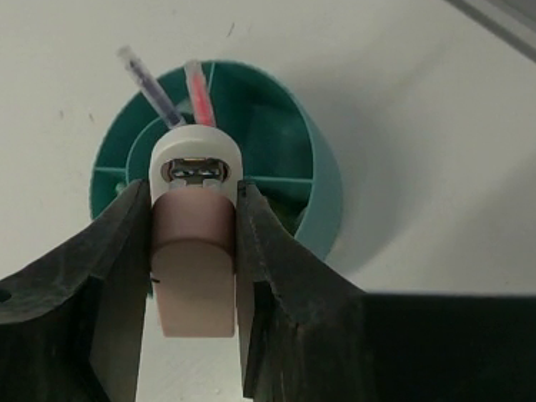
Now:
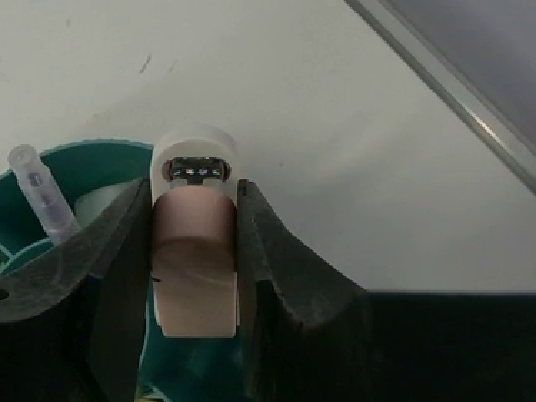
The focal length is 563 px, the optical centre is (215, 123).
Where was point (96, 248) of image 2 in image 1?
on the gripper
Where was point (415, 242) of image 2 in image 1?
[448, 122]
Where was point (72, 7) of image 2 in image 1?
[175, 1]
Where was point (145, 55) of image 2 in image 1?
[230, 23]
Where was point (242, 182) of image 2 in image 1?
on the gripper
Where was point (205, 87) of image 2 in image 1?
[276, 38]
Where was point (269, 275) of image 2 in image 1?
on the gripper
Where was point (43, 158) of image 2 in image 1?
[157, 83]
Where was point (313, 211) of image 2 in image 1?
[365, 112]
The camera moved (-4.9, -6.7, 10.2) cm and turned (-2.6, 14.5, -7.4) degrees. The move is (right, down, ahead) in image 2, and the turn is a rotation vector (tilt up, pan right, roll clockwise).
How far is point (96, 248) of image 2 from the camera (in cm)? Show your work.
Match in image 1: it moves with the camera, so can't triangulate
Estimated depth ≈ 9.6 cm
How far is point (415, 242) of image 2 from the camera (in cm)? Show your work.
Match in image 1: (448, 122)
Lens distortion: small
With the camera's turn undone = (448, 122) rotated by (2.6, -14.5, 7.4) degrees = (294, 116)
Parallax in y = 116 - 242 = -126 px
Pixels from centre = 116 - 123 = -7 px
Depth = (focal length × move down - pixels from centre × move ahead) / parallax = (563 × (-6.7) - (-7) × 10.2) / (-126) = (-3772.1 - (-71.4)) / (-126) = -3700.7 / (-126) = 29.4 cm
